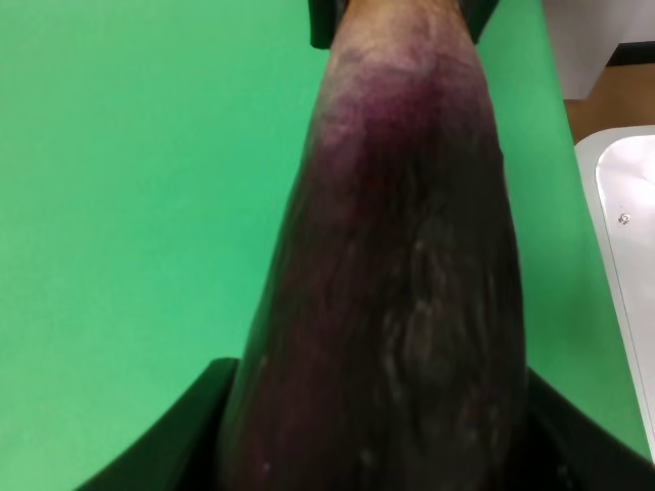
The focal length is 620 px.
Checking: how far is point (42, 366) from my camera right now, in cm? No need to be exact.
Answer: Looks like 32 centimetres.
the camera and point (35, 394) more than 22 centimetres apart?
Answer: yes
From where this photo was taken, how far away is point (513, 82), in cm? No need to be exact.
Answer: 37 centimetres from the camera.
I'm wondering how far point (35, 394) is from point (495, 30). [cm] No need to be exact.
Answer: Estimated: 33 centimetres.
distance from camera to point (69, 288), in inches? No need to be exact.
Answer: Maybe 13 inches.
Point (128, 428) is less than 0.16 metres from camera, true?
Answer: no
